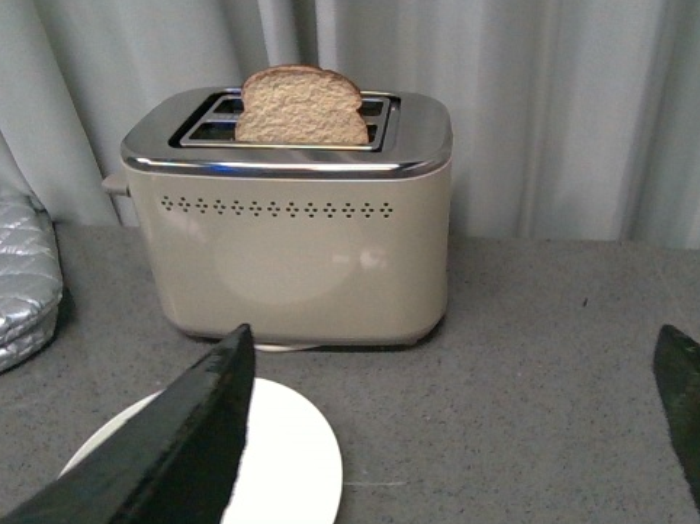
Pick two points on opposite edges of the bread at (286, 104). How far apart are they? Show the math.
Actual size ≈ 9.3 cm
Edge pixels: (243, 104), (362, 106)
Apparent size = √((362 − 243)² + (106 − 104)²) = 119 px
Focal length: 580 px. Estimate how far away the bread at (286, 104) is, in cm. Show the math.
Depth = focal length × actual size / apparent size = 580 × 9.3 / 119 = 45.3 cm
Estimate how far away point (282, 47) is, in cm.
56.2
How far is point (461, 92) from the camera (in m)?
0.583
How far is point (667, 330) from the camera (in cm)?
9.7
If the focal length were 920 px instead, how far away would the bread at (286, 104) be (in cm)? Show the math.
Depth = focal length × actual size / apparent size = 920 × 9.3 / 119 = 71.9 cm
